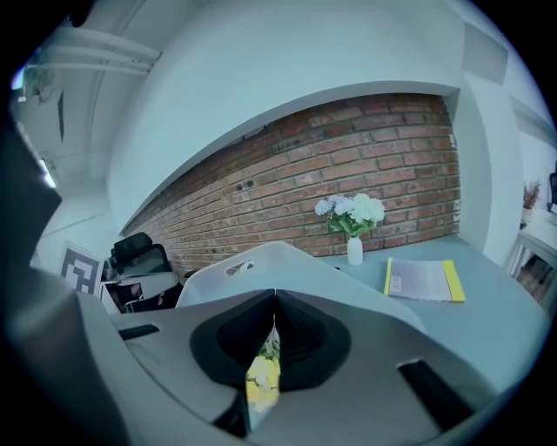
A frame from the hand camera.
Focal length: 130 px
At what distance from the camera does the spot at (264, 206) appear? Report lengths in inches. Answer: Somewhere near 25.7 in.
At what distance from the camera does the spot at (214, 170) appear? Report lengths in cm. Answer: 68.8 cm, roughly.
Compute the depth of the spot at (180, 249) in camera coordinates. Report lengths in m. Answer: 1.073 m.
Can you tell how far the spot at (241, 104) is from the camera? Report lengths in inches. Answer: Somewhere near 16.0 in.
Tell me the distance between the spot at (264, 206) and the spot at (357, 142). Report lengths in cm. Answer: Around 51.0 cm.
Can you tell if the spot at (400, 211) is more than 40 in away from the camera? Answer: No
